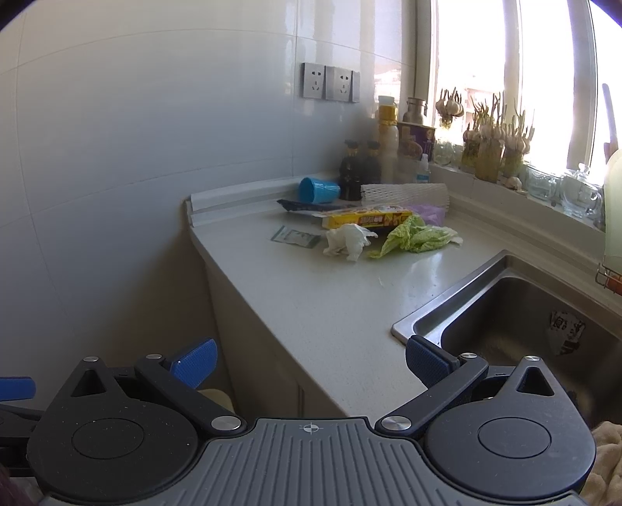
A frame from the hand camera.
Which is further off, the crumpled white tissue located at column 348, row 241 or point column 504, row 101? Ranking the crumpled white tissue located at column 348, row 241 and point column 504, row 101 by depth, the farther comes out as point column 504, row 101.
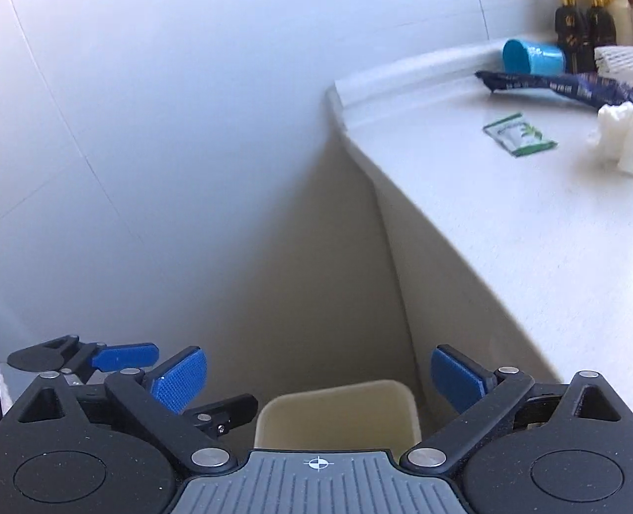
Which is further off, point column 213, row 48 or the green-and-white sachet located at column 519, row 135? Ranking point column 213, row 48 and the green-and-white sachet located at column 519, row 135 by depth, the farther comes out as point column 213, row 48.
